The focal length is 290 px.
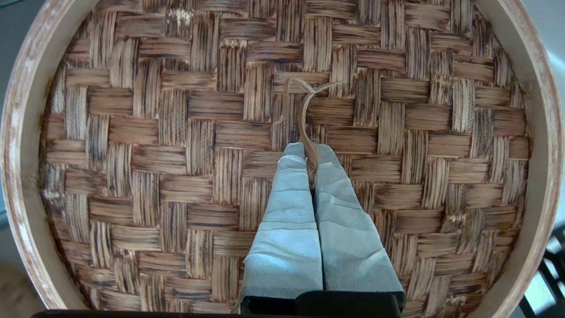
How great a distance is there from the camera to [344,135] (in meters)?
0.154

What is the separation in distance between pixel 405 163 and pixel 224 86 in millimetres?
108

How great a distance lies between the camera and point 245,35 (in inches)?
5.86

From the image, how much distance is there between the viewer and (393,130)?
0.156 m

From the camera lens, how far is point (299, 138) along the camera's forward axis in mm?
150

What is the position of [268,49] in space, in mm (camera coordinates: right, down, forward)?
(-8, -59, 150)

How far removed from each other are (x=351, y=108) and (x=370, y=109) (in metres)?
0.011

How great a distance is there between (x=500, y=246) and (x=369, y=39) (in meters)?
0.140

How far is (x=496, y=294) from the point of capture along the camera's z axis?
161 millimetres

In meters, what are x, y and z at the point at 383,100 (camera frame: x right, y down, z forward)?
(0.054, -0.034, 0.155)

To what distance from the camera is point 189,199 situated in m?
0.157

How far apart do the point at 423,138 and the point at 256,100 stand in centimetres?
9.4

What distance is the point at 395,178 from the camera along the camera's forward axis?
0.159m

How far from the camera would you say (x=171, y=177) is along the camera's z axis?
0.515 feet

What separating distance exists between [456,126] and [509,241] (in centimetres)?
7.4

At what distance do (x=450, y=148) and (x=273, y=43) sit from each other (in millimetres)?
113

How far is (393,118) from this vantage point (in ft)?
0.510

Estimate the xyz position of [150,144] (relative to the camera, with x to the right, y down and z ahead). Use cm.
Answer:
(-7.2, -1.0, 15.4)
